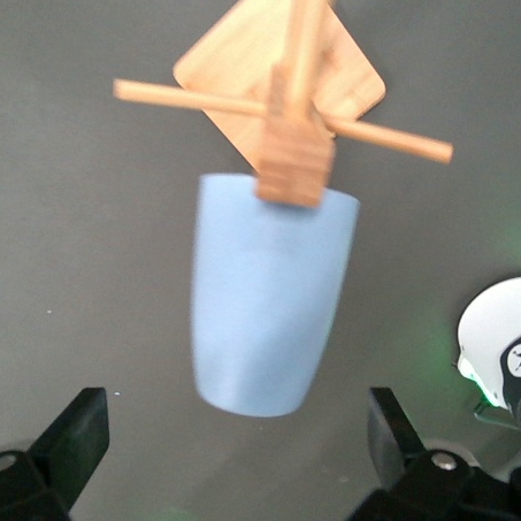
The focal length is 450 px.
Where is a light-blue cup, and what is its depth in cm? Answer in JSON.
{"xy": [269, 259], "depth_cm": 18.2}
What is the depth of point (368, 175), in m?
0.499
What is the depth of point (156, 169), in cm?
50.8
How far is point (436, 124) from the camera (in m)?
0.471
